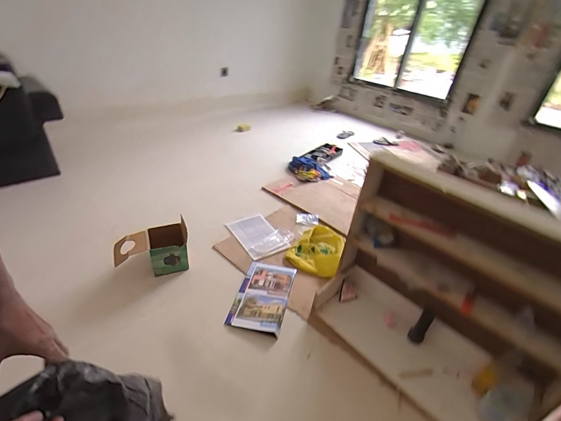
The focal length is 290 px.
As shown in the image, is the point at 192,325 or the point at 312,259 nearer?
the point at 192,325

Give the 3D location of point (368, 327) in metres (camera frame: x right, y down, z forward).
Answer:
(0.320, 0.427, 1.043)

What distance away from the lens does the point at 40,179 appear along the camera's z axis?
169.3cm

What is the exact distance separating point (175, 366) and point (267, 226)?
0.758 meters

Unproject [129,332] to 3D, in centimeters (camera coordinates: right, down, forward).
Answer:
(-49.8, 40.3, 94.4)

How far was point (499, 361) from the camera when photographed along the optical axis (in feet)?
2.742

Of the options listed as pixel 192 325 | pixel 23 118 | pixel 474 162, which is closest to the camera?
pixel 192 325

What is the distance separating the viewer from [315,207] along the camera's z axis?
66.51 inches

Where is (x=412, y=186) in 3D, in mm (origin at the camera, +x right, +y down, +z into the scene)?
(384, -71, 833)

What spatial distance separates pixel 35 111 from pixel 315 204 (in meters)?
1.617

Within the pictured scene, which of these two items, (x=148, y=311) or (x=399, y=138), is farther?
(x=399, y=138)

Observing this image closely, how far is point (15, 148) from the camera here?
1.560 m

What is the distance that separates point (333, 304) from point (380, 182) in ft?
1.669

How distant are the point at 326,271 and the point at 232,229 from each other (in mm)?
535

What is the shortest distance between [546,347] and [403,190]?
53.5cm

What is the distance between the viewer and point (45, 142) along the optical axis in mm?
1623

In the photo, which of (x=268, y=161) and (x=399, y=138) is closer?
(x=268, y=161)

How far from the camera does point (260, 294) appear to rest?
1134 mm

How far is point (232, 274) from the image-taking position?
1227 mm

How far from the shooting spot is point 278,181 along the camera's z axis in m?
1.907

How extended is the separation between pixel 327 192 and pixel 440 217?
1001 mm

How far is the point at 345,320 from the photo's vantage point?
1.060 m

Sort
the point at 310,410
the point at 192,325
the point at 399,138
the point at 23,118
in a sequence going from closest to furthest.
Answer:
the point at 310,410
the point at 192,325
the point at 23,118
the point at 399,138
